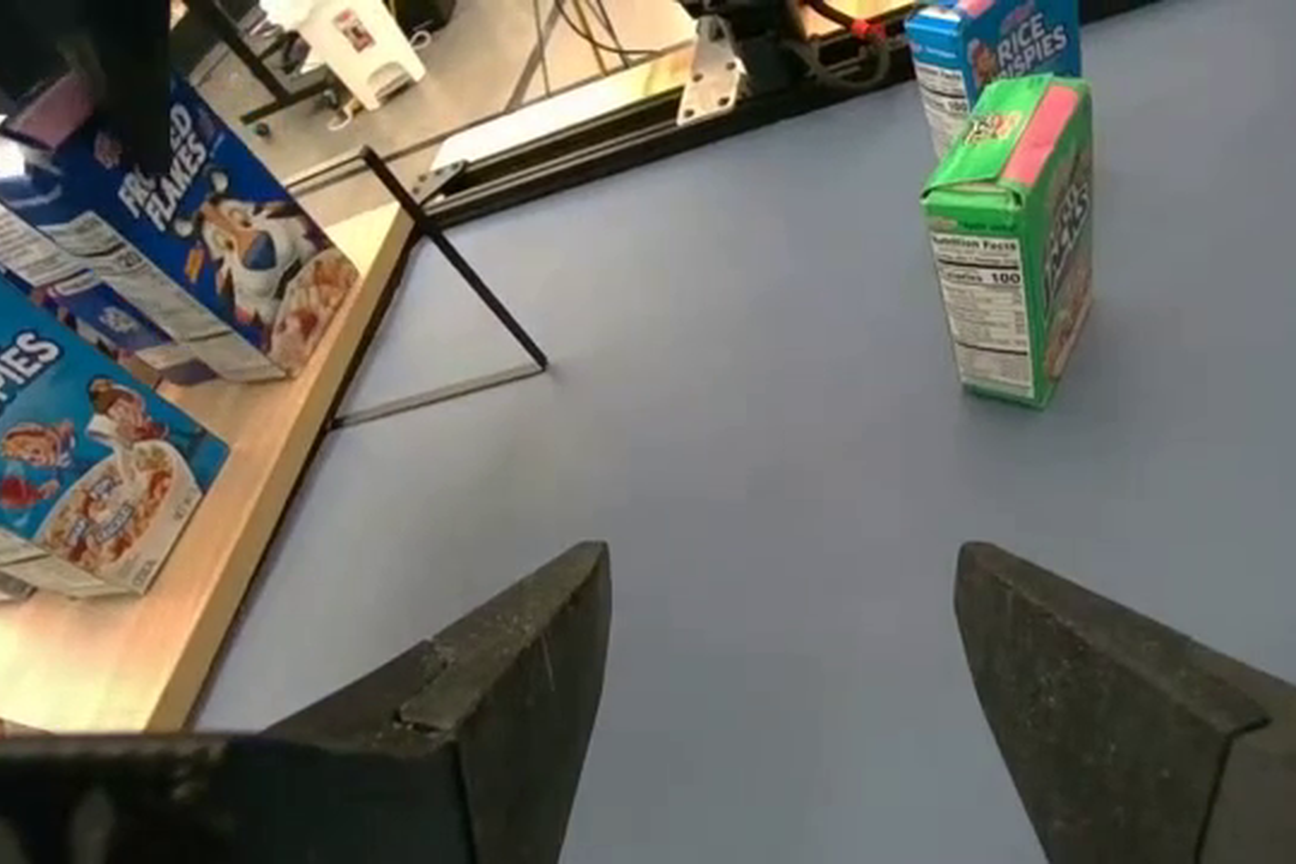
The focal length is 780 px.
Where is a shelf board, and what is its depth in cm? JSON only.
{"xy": [61, 663], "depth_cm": 29.4}
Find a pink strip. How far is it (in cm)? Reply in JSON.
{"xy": [1057, 104], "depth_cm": 29.1}
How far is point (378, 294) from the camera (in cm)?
39.6
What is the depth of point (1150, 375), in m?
0.347
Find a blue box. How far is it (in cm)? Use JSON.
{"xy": [982, 39], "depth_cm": 36.2}
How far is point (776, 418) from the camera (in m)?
0.420
